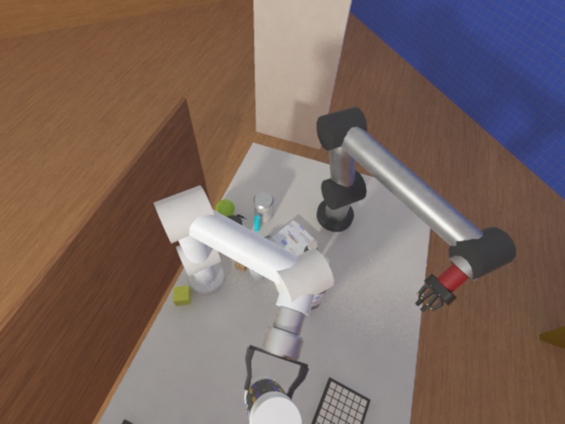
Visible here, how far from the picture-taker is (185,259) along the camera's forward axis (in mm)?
930

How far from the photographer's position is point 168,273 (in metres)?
1.82

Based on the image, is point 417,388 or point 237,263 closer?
point 237,263

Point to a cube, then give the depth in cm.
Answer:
(181, 295), 105.9 cm

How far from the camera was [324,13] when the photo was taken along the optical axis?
5.687 feet

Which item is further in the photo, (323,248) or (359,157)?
(323,248)

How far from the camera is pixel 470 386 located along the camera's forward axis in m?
1.68

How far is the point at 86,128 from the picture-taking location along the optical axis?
2517mm

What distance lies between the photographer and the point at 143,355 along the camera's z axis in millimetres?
1001

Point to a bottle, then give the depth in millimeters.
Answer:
(270,403), 499 millimeters

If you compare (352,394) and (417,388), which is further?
(417,388)

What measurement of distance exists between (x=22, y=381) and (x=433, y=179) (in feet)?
8.15

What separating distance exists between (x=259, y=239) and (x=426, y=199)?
51.1cm

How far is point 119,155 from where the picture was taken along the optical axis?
238.9 cm

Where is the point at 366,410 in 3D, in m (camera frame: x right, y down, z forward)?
(0.238, 0.563, 0.940)

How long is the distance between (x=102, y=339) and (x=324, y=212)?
1.06 meters

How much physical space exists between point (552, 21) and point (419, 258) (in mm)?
1995

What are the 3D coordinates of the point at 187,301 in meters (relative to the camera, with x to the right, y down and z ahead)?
(-0.306, 0.288, 1.065)

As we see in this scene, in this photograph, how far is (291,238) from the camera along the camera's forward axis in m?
1.22

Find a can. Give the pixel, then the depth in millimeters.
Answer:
[263,206], 1188 millimeters
